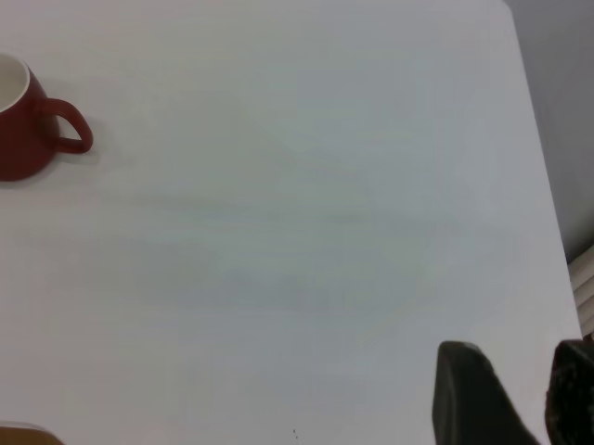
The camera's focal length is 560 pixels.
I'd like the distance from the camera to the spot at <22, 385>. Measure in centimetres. About 44.0 cm.
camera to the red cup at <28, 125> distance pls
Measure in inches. About 18.7 in.
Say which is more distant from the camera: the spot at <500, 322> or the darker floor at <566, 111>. The darker floor at <566, 111>.
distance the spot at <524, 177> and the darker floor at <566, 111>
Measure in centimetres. About 27.8 cm.
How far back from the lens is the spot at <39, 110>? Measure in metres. About 0.476 m.
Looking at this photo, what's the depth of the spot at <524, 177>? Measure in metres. About 0.592 m.
